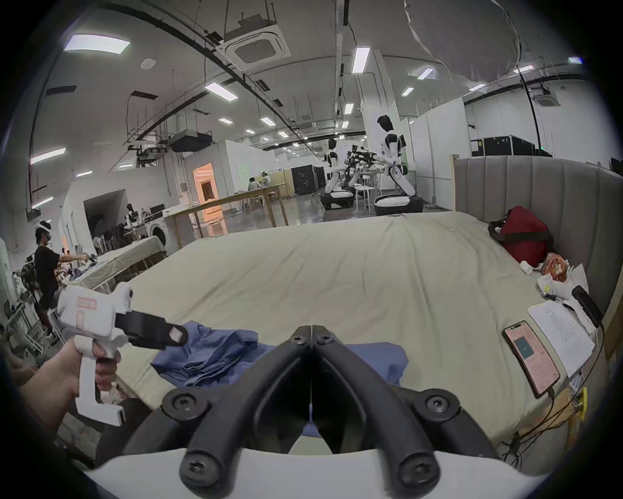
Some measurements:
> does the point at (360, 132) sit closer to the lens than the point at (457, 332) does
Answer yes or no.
no
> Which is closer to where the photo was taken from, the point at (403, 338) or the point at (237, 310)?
point at (403, 338)
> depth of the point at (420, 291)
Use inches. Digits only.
14.7
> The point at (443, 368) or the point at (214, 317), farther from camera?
point at (214, 317)
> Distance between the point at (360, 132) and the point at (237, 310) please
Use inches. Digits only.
354.5
